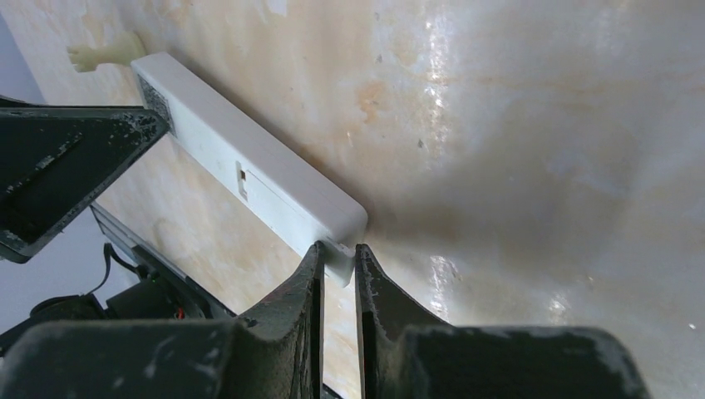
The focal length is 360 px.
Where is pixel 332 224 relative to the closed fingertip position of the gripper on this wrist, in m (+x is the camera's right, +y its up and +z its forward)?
(-0.004, 0.012, -0.014)

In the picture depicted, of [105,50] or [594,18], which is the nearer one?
[594,18]

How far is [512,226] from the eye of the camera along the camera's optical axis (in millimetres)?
108

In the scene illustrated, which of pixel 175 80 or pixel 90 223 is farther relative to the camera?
pixel 90 223

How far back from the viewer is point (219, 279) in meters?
0.318

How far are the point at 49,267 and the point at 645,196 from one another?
78.0 cm

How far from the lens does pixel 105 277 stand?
648 mm

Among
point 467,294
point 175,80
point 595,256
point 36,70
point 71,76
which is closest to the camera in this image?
point 595,256

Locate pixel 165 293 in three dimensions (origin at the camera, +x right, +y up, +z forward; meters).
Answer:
(-0.218, -0.107, 0.416)

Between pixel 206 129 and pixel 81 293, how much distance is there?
0.667 m

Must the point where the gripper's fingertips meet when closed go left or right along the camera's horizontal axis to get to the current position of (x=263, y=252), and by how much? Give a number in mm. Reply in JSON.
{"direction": "left", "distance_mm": 54}

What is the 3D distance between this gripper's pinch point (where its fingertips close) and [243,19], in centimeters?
10.5

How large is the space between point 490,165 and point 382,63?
46mm

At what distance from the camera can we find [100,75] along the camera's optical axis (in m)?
0.301

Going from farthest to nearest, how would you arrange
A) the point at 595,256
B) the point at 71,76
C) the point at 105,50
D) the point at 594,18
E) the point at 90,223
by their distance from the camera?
the point at 90,223 → the point at 71,76 → the point at 105,50 → the point at 595,256 → the point at 594,18

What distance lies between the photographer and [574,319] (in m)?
0.107

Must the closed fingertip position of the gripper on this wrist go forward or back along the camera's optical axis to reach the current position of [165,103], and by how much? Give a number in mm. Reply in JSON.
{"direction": "forward", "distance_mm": 29}

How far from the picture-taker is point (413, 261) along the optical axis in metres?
0.143

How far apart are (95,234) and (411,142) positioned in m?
0.709

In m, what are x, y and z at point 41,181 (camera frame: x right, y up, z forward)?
(-0.139, 0.009, 0.159)

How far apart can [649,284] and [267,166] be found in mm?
130

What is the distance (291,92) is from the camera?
14.9 cm

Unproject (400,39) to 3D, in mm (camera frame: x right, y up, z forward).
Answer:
(14, 48, 107)

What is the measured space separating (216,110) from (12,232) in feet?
0.327

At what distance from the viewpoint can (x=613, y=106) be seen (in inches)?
3.11

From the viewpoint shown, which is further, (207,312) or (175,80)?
(207,312)

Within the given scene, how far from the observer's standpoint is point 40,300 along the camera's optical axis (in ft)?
1.956
